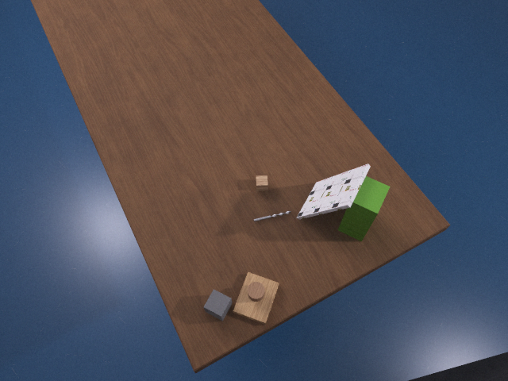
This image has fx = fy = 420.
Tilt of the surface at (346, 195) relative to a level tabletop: 58°
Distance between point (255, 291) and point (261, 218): 157 mm
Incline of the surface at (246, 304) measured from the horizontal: 0°
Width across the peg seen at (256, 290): 30 mm
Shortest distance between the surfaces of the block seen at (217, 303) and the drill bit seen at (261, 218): 161 mm
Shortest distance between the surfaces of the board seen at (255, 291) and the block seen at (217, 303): 7 mm
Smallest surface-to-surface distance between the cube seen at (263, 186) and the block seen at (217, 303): 229 mm
